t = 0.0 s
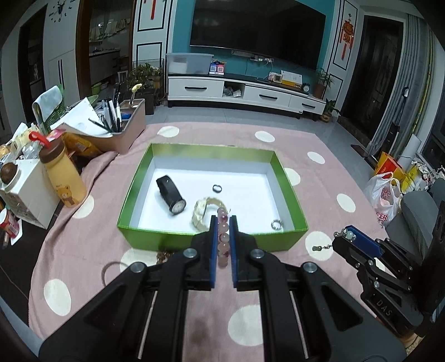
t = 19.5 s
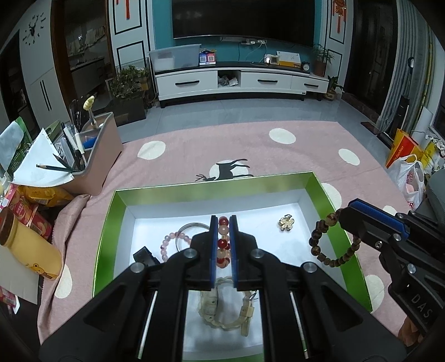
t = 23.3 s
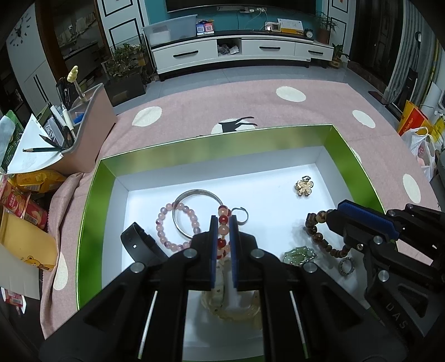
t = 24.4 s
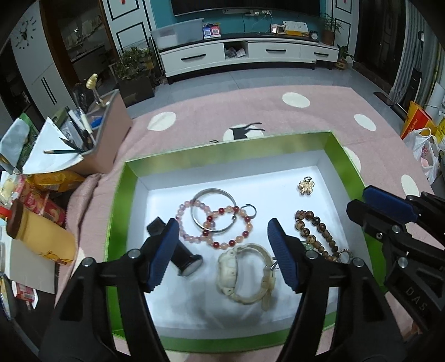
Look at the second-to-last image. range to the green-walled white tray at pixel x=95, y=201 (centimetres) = 14.0
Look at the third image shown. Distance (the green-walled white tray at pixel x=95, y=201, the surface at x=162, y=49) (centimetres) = 160.7
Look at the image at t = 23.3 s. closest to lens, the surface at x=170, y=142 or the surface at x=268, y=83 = surface at x=170, y=142
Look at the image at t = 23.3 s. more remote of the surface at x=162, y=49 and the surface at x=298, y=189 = surface at x=162, y=49
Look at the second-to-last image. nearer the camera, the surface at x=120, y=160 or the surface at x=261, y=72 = surface at x=120, y=160
